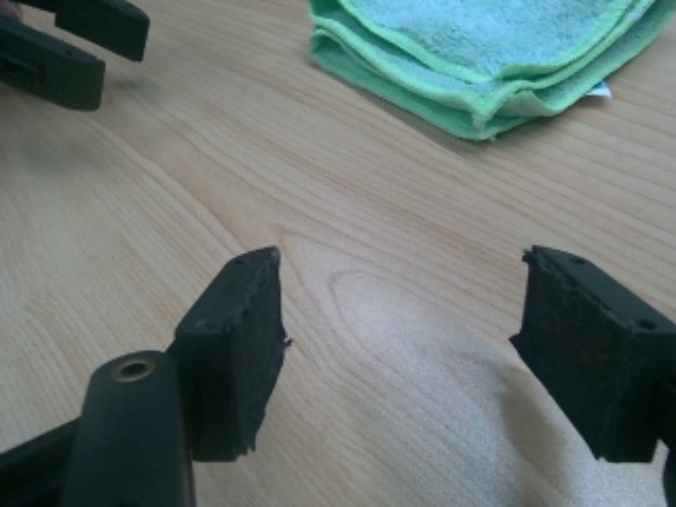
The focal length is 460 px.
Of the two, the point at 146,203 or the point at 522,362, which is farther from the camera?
the point at 146,203

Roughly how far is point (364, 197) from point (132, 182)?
0.10 meters

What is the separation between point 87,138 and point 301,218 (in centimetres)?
12.5

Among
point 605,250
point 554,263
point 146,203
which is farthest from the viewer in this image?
point 146,203

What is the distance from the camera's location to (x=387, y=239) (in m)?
0.15

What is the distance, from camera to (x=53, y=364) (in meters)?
0.14

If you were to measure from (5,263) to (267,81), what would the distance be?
135 mm

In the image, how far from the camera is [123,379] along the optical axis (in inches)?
2.49

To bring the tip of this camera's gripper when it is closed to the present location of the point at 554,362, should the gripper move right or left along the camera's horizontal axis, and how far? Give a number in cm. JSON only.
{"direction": "right", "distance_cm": 2.5}

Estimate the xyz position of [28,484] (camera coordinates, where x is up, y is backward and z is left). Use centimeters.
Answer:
(-3.3, -6.7, 4.4)

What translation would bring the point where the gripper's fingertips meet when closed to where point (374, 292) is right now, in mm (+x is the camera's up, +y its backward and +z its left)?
(-5, -27, 4)

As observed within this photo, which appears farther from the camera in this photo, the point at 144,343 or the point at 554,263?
the point at 144,343

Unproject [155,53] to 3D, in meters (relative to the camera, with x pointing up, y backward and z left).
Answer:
(0.114, -0.267, 0.104)

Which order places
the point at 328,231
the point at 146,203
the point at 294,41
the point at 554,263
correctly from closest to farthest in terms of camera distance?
the point at 554,263
the point at 328,231
the point at 146,203
the point at 294,41

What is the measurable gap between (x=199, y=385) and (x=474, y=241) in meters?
0.10

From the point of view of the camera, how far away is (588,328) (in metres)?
0.07

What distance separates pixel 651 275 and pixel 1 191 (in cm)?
24.9

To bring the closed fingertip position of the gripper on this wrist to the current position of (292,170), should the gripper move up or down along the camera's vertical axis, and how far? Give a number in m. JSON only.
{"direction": "up", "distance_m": 0.039}

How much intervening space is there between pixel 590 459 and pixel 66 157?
0.753 ft

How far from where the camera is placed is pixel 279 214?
0.17 m

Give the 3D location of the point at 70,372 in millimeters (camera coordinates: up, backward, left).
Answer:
(-35, -139, 78)

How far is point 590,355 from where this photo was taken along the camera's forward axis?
0.07 m

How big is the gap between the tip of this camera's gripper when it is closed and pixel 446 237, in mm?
42

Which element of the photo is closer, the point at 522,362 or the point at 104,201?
the point at 522,362

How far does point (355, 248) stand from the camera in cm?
15.0

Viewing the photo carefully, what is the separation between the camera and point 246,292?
0.255 feet

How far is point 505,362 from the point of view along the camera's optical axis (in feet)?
0.39
